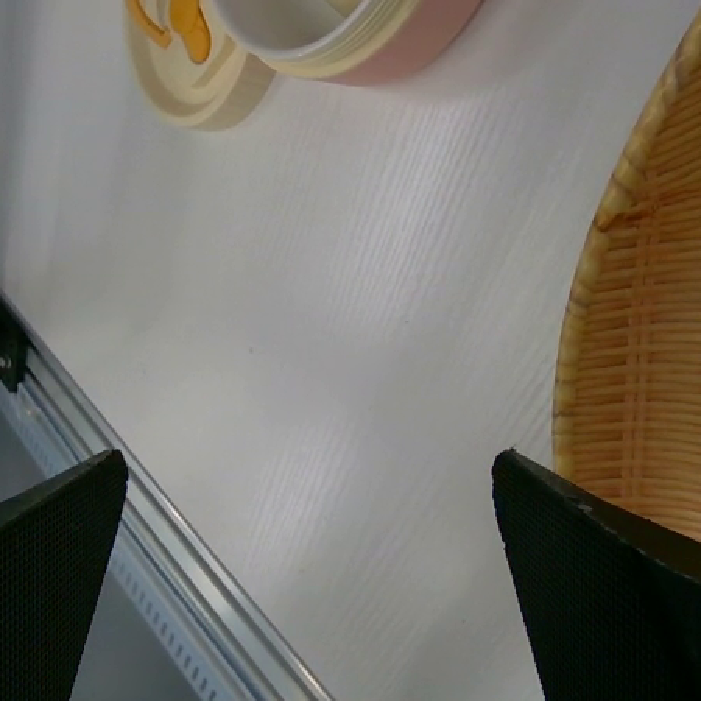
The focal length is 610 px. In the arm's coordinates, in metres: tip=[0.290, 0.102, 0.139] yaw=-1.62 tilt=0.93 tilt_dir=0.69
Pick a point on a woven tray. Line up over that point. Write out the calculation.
Woven tray: at (686, 421)
Spot straight below the gripper: (523, 375)
Error right in the image ≈ 0.060 m
Error up in the image ≈ -0.004 m
Image right, in the arm's axes = (cos(yaw), sin(yaw)) = (cos(-1.62), sin(-1.62)) = (-0.049, -0.999)
Image up, in the arm's axes = (-sin(yaw), cos(yaw)) = (0.999, -0.049)
Move = error right × image right + error up × image up = 0.060 × (-0.049, -0.999) + (-0.004) × (0.999, -0.049) = (-0.007, -0.060) m
Target = tip + move = (0.290, 0.102) + (-0.007, -0.060) = (0.283, 0.042) m
Distance to move = √((-0.007)² + (-0.060)²) = 0.060 m
Already lined up (within 0.02 m)? 0.060 ≥ 0.02, so no
